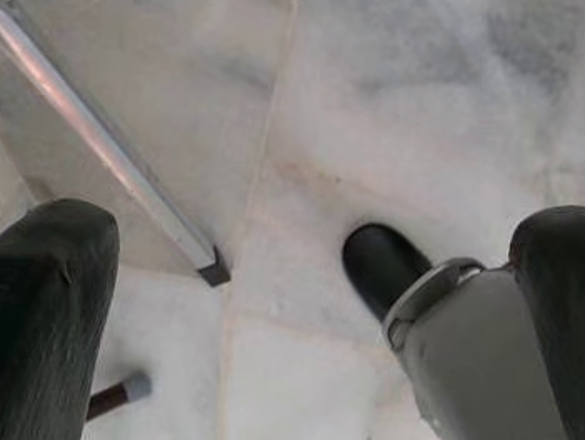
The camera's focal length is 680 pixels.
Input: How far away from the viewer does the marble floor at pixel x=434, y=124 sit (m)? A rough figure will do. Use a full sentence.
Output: The estimated depth of the marble floor at pixel x=434, y=124 from the camera is 0.64m.
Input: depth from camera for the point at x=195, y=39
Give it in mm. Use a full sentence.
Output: The point at x=195, y=39 appears at a camera distance of 661mm.
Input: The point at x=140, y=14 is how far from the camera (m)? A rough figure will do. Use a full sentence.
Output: From the lens, the point at x=140, y=14 is about 0.67m away.
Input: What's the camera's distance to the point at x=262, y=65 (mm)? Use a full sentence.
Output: The point at x=262, y=65 appears at a camera distance of 656mm.
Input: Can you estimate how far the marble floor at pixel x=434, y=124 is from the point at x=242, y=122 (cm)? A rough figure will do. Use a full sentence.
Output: The distance from the point at x=242, y=122 to the marble floor at pixel x=434, y=124 is 18cm.
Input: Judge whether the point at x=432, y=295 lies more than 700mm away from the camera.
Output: No
